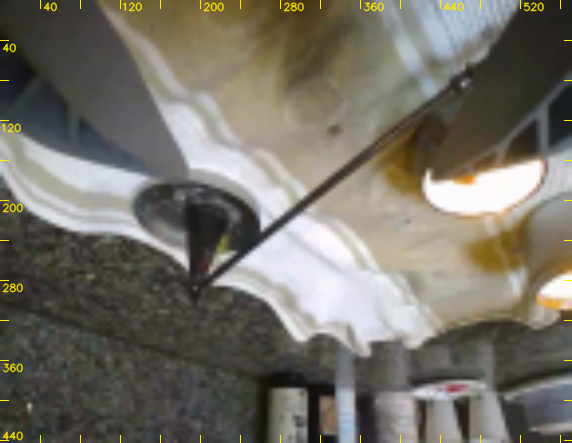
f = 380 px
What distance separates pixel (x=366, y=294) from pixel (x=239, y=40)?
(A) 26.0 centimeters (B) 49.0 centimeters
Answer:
A
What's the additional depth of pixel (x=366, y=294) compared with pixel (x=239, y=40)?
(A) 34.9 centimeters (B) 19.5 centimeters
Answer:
B
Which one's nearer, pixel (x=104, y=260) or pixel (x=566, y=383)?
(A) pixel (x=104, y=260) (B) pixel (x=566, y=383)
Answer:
A
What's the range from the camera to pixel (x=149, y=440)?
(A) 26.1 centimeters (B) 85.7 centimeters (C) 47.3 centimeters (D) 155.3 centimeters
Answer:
C
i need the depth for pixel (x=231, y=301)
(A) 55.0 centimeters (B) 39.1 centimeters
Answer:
B
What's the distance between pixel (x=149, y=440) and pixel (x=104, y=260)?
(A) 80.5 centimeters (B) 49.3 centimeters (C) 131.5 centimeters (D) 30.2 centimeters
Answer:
D
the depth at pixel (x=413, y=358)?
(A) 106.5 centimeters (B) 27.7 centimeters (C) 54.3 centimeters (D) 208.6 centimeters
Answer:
C
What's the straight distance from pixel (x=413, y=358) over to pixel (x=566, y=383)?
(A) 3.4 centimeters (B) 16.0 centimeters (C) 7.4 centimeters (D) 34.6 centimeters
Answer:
D
